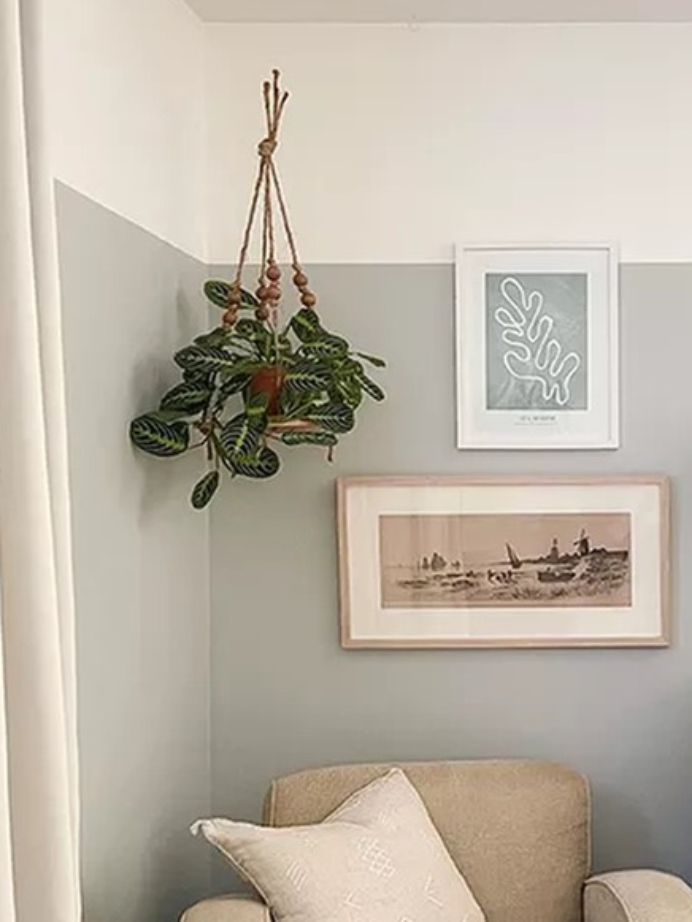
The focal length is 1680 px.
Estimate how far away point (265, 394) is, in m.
3.465
